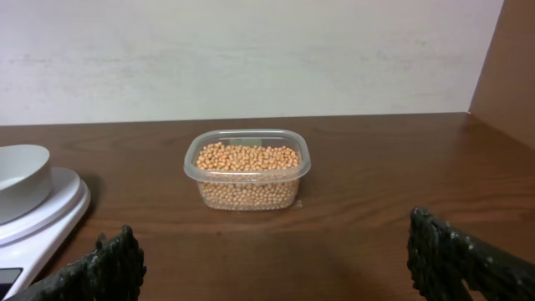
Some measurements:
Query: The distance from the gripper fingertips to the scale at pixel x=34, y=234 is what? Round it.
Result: 33 centimetres
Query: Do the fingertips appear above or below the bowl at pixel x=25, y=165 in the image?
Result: Below
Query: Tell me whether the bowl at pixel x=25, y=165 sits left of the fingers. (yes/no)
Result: Yes
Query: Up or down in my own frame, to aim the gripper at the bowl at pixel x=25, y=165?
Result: Down
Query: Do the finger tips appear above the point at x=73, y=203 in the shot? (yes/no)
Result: No
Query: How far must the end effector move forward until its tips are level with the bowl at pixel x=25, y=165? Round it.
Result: 24 centimetres
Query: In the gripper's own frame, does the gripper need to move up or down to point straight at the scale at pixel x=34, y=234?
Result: Down
